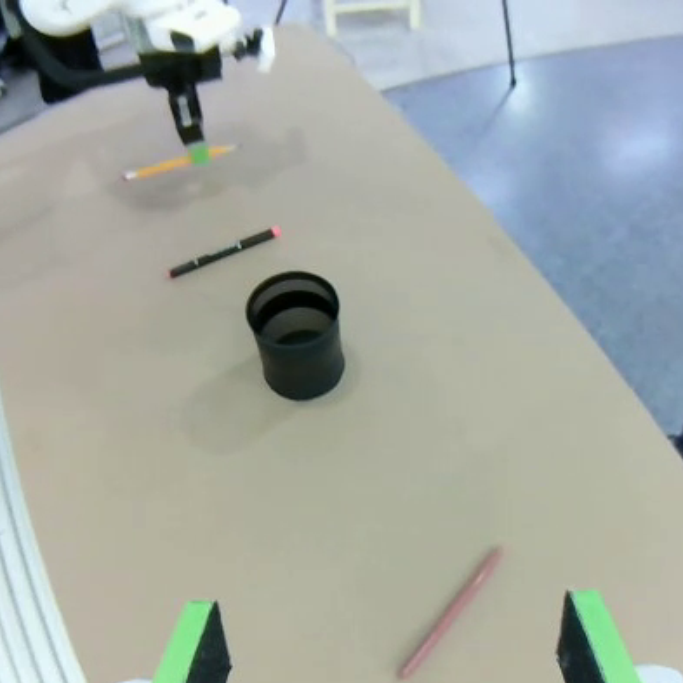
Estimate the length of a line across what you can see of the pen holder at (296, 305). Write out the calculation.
Real size ≈ 11.9 cm
Edges: (289, 273), (300, 398)
Size in pixels = √((300 - 289)² + (398 - 273)²) = 125 px
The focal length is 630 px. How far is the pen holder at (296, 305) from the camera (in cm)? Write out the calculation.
Distance from the camera = focal length × real size / size in pixels = 630 × 11.9 / 125 = 60.0 cm
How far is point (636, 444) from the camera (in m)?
0.593
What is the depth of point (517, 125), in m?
2.188
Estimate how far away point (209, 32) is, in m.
0.529
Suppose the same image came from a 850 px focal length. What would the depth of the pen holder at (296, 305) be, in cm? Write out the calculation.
Distance from the camera = focal length × real size / size in pixels = 850 × 11.9 / 125 = 80.9 cm
